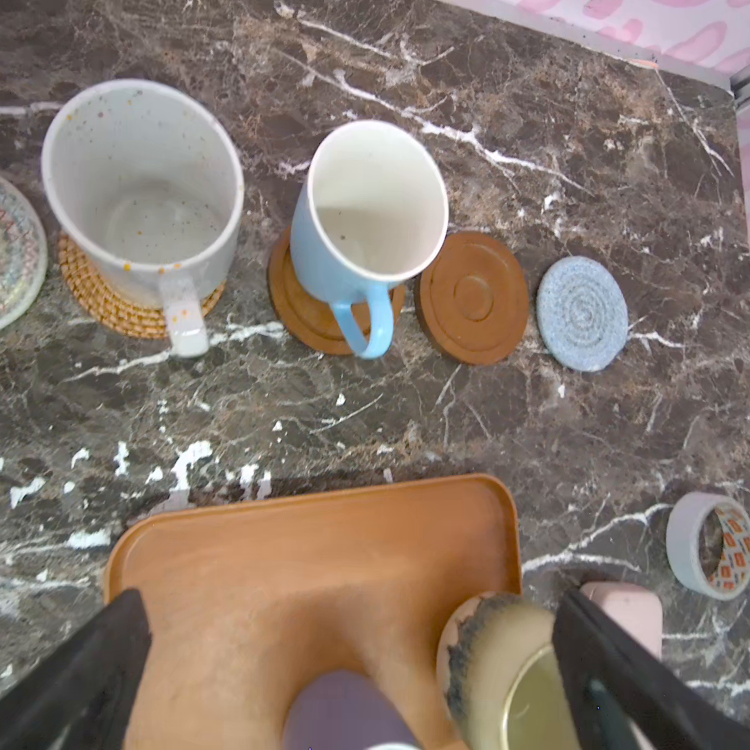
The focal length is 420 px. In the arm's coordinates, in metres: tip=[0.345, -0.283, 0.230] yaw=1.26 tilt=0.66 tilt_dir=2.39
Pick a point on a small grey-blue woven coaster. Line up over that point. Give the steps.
Small grey-blue woven coaster: pixel (581, 300)
Spot straight below the gripper: (244, 488)
Gap right in the image ≈ 0.310 m
Gap up in the image ≈ 0.154 m
Image right, in the arm's axes = (cos(yaw), sin(yaw)) = (cos(1.26), sin(1.26)) = (0.306, 0.952)
Image up, in the arm's axes = (-sin(yaw), cos(yaw)) = (-0.952, 0.306)
Move = gap right · image right + gap up · image up = 0.310 · (0.306, 0.952) + 0.154 · (-0.952, 0.306) = (-0.052, 0.342) m
New position = tip + move = (0.345, -0.283) + (-0.052, 0.342) = (0.293, 0.059) m
Length of the move = √((-0.052)² + 0.342²) = 0.346 m
Lined up to begin with (within 0.02 m)? 0.346 ≥ 0.02, so no
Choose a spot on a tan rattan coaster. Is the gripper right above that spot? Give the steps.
Tan rattan coaster: pixel (139, 321)
Spot straight below the gripper: (244, 488)
Gap right in the image ≈ -0.073 m
Gap up in the image ≈ 0.108 m
Image right, in the arm's axes = (cos(yaw), sin(yaw)) = (cos(1.26), sin(1.26)) = (0.306, 0.952)
Image up, in the arm's axes = (-sin(yaw), cos(yaw)) = (-0.952, 0.306)
Move = gap right · image right + gap up · image up = -0.073 · (0.306, 0.952) + 0.108 · (-0.952, 0.306) = (-0.125, -0.036) m
New position = tip + move = (0.345, -0.283) + (-0.125, -0.036) = (0.220, -0.319) m
Length of the move = √((-0.125)² + (-0.036)²) = 0.130 m
Lined up (within 0.02 m)? 0.130 ≥ 0.02, so no
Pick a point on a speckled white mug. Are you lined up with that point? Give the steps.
Speckled white mug: pixel (144, 180)
Spot straight below the gripper: (244, 488)
Gap right in the image ≈ -0.073 m
Gap up in the image ≈ 0.193 m
Image right, in the arm's axes = (cos(yaw), sin(yaw)) = (cos(1.26), sin(1.26)) = (0.306, 0.952)
Image up, in the arm's axes = (-sin(yaw), cos(yaw)) = (-0.952, 0.306)
Move = gap right · image right + gap up · image up = -0.073 · (0.306, 0.952) + 0.193 · (-0.952, 0.306) = (-0.206, -0.010) m
New position = tip + move = (0.345, -0.283) + (-0.206, -0.010) = (0.139, -0.293) m
Length of the move = √((-0.206)² + (-0.010)²) = 0.206 m
Lined up (within 0.02 m)? 0.206 ≥ 0.02, so no
